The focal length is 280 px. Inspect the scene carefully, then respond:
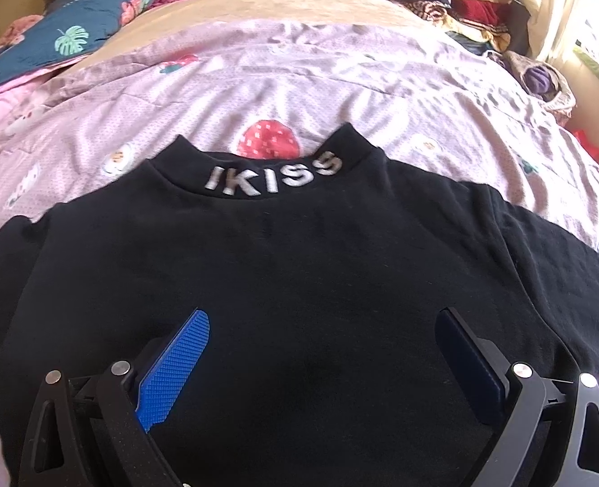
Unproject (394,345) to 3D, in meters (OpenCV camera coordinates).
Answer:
(0.047, 0.052, 0.129)

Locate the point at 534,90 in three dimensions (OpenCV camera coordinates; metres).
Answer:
(1.083, -0.713, 0.784)

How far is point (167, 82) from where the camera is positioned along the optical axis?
27.9cm

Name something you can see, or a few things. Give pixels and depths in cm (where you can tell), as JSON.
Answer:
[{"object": "teal floral blanket", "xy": [64, 33]}, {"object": "small black sweatshirt", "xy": [301, 281], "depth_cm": 14.5}, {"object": "wrinkled pink strawberry-print sheet", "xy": [320, 83], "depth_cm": 28.1}]

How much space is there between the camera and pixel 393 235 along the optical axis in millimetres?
163

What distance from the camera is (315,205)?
0.17 m

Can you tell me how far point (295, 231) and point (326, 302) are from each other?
0.05 metres

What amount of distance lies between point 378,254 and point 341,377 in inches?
2.85

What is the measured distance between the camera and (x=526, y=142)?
260 mm

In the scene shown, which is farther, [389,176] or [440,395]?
[389,176]

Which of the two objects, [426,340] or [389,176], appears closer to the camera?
[426,340]

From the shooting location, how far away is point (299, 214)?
0.548 feet

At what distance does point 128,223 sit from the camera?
15.8 cm

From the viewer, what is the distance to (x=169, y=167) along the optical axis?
17.5 centimetres

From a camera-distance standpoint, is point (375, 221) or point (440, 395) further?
point (375, 221)

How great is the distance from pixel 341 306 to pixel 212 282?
6.8 centimetres

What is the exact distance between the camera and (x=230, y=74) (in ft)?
0.94

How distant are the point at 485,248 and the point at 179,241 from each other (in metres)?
0.20
